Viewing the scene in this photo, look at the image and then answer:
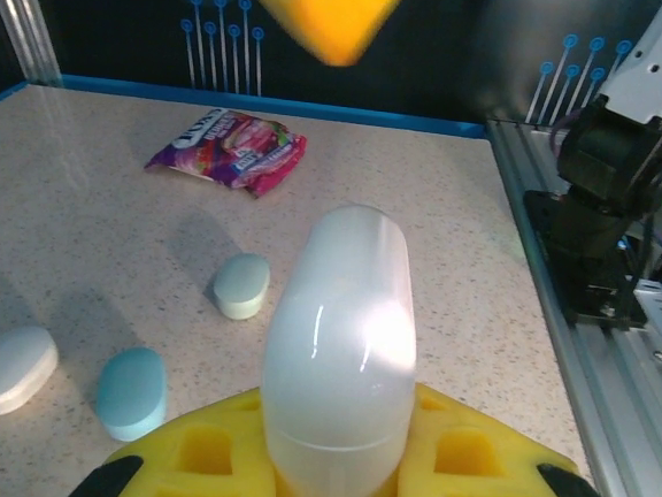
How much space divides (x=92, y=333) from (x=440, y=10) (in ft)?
1.916

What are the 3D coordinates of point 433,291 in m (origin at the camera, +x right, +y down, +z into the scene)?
(0.092, 0.039, 0.400)

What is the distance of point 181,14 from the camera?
0.663m

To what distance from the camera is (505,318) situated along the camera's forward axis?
1.252 ft

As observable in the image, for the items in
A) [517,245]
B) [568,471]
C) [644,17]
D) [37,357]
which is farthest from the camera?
[644,17]

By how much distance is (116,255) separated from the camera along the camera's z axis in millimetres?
408

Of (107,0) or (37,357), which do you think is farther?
(107,0)

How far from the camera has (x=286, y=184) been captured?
0.518 meters

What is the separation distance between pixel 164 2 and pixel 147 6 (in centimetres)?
2.9

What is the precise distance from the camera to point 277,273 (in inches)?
15.97

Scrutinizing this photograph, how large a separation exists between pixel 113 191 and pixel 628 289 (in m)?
0.525

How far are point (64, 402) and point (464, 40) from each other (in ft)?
2.098

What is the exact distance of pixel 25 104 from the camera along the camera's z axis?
63.5cm

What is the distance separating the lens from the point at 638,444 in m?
0.302

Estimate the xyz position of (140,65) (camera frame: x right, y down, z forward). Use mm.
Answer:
(-309, -298, 722)

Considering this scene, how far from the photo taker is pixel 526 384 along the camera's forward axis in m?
0.333

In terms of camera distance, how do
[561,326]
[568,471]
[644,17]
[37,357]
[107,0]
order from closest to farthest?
[568,471] < [37,357] < [561,326] < [644,17] < [107,0]

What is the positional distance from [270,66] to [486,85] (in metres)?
0.331

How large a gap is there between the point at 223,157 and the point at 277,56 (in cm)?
27.3

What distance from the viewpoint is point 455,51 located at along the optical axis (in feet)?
2.114

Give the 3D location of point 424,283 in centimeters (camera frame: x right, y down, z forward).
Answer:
(8.5, 3.2, 40.8)

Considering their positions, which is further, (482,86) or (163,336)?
(482,86)

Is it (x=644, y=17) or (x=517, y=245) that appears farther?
(x=644, y=17)
